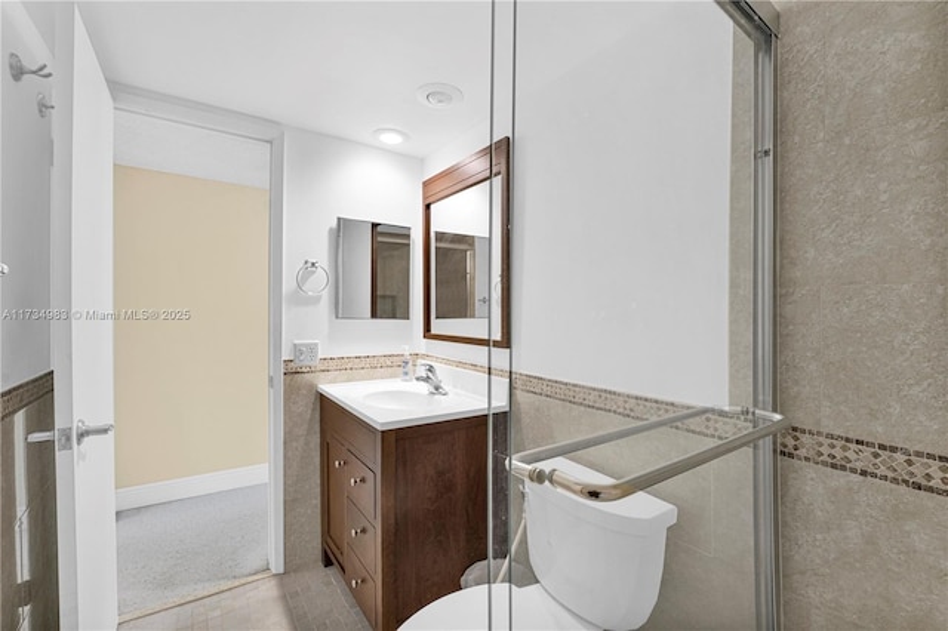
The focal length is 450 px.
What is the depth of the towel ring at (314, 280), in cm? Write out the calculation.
Edges: (312, 259), (312, 296)
Real size ≈ 18.2 cm
Size in the image = 296 - 259 = 37 px
Depth = focal length × real size / size in the image = 450 × 18.2 / 37 = 221.4 cm
